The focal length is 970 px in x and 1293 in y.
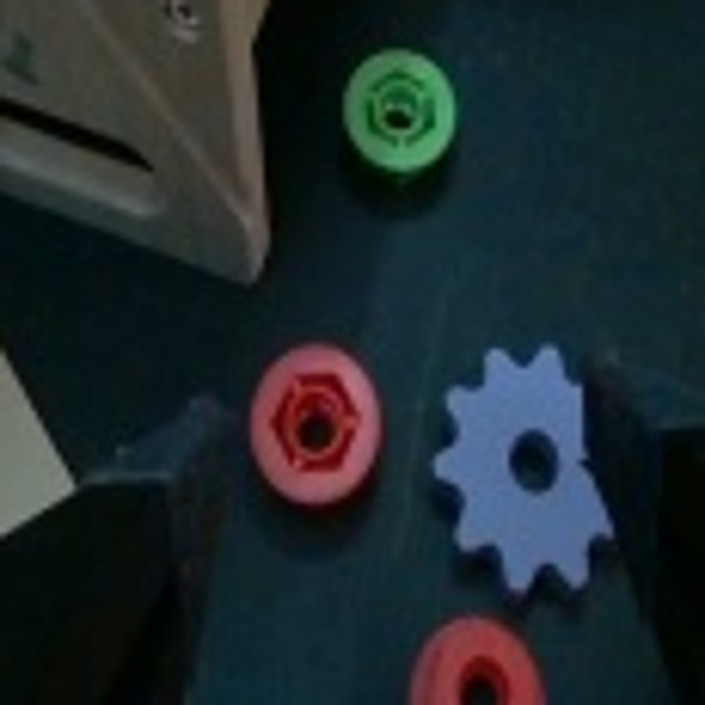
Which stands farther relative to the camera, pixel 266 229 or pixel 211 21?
pixel 266 229

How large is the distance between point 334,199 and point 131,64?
75mm

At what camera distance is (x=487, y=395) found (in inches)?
9.42

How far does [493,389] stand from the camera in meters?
0.239

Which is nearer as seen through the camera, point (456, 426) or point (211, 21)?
point (211, 21)

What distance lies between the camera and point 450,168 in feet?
0.880

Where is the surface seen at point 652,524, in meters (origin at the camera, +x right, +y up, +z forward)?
(0.034, -0.014, 0.108)

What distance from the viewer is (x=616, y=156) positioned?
10.64 inches

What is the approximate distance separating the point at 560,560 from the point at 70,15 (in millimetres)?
142

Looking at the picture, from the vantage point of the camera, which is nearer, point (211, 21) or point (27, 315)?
point (211, 21)

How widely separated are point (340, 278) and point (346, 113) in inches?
1.38

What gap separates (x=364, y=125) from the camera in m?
0.260

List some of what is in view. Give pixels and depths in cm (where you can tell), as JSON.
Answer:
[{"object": "red nut", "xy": [315, 419], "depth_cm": 24.2}, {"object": "green ring", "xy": [401, 113]}, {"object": "blue gear", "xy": [524, 468], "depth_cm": 24.2}]

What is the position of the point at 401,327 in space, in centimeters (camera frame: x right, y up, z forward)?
(1.3, 0.5, 25.2)

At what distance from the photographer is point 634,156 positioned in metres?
0.270

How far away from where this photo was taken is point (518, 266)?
25.9 cm

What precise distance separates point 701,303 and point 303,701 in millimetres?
130

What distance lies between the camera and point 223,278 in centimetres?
25.7
